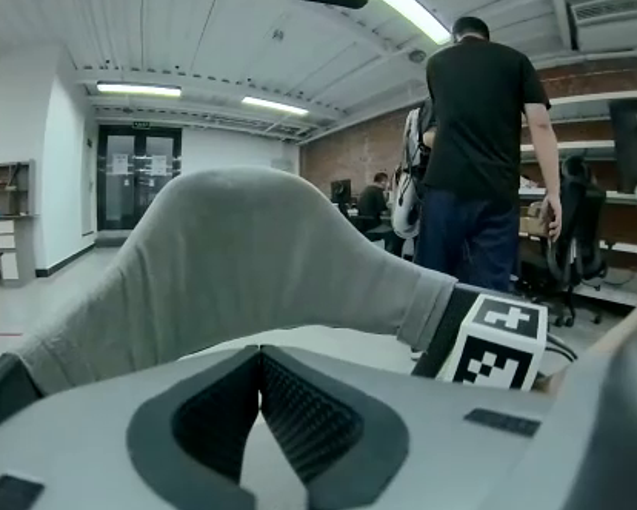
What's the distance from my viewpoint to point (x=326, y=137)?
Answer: That's 4.83 meters.
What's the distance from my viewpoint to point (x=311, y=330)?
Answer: That's 1.51 meters.
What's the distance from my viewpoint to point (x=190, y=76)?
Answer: That's 2.55 meters.
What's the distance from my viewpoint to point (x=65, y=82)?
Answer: That's 1.27 meters.
